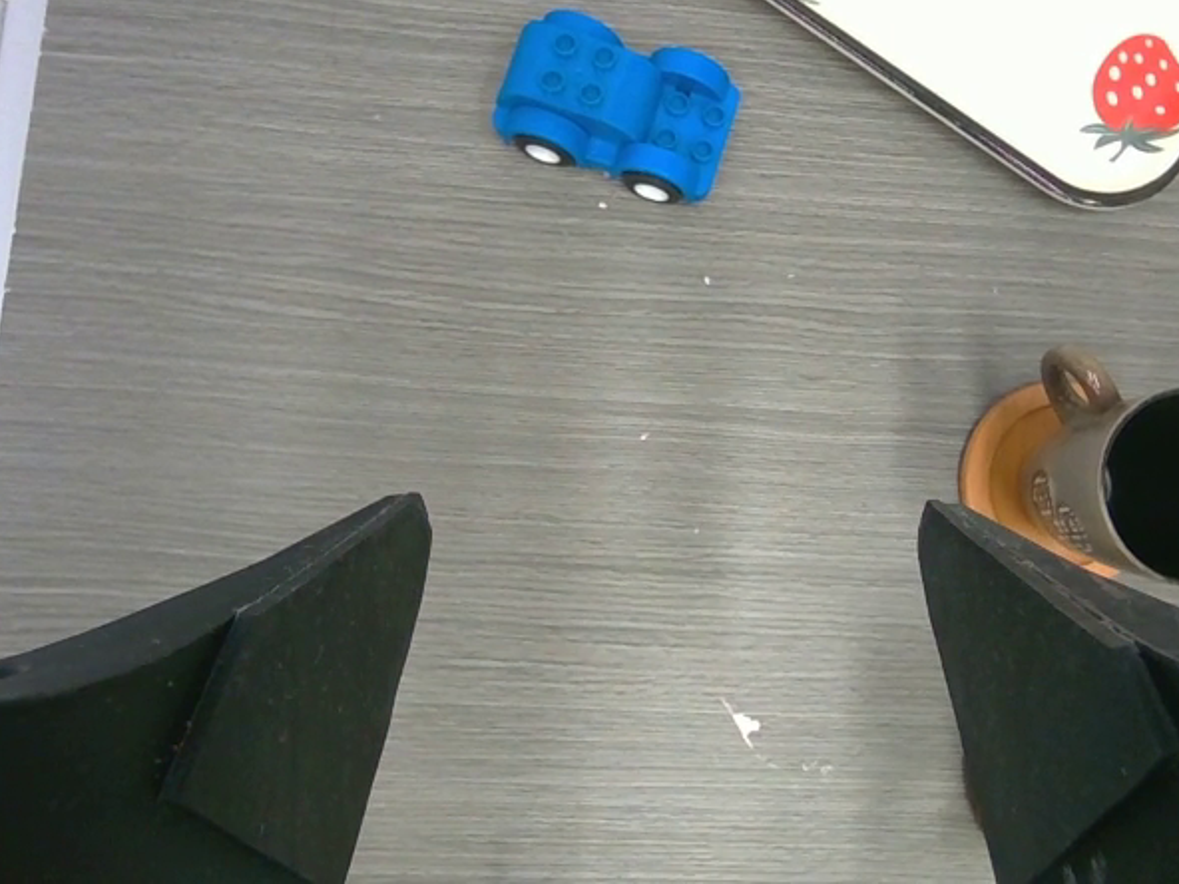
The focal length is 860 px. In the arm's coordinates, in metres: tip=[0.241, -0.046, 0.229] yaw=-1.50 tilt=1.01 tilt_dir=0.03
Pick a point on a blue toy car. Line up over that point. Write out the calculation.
Blue toy car: pixel (620, 112)
Where the gripper would land: (639, 521)
Error right in the picture ≈ -0.010 m
Error up in the picture ≈ 0.161 m
Picture right, in the arm's axes = (cos(yaw), sin(yaw)) = (cos(-1.50), sin(-1.50)) = (0.071, -0.997)
Picture up, in the arm's axes = (-sin(yaw), cos(yaw)) = (0.997, 0.071)
Move = error right × picture right + error up × picture up = -0.010 × (0.071, -0.997) + 0.161 × (0.997, 0.071) = (0.160, 0.021) m
Goal = tip + move = (0.241, -0.046) + (0.160, 0.021) = (0.401, -0.025) m
Length of the move = √(0.160² + 0.021²) = 0.161 m
Already lined up (within 0.02 m)? 0.161 ≥ 0.02, so no
